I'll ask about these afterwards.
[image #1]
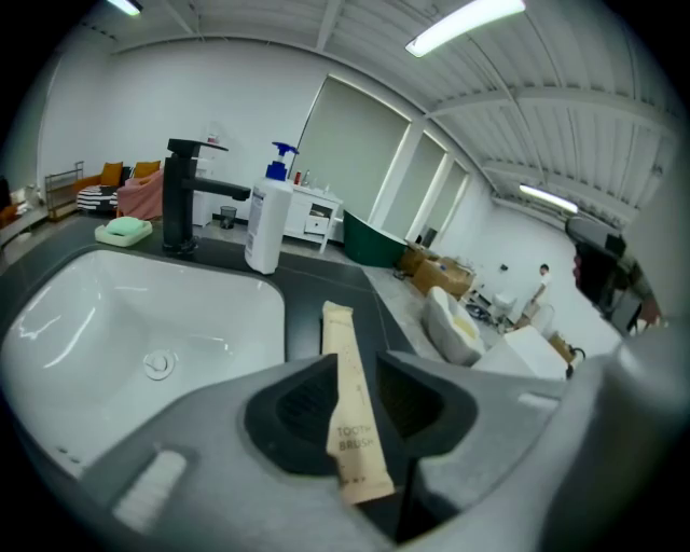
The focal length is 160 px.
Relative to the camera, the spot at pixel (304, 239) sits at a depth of 2.41 m.
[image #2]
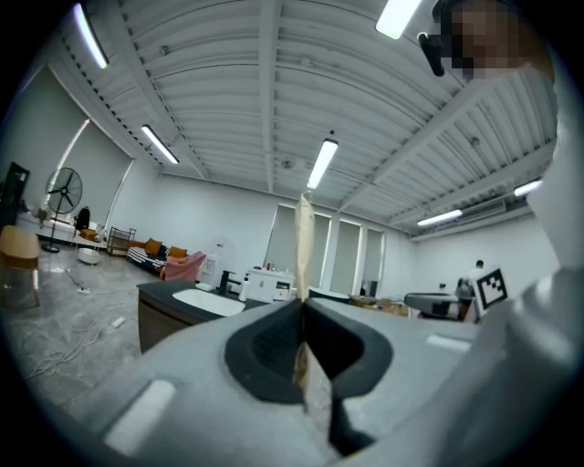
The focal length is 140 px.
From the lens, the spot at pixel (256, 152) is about 2.29 m away.
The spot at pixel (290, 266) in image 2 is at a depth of 3.35 m.
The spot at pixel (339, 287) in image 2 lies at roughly 3.40 m from the camera.
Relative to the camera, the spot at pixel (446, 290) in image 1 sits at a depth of 2.14 m.
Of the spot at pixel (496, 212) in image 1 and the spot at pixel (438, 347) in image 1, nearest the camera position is the spot at pixel (438, 347) in image 1.
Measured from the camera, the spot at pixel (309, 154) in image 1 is 1.99 m away.
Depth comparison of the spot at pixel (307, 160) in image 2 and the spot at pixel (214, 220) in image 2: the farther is the spot at pixel (214, 220) in image 2.
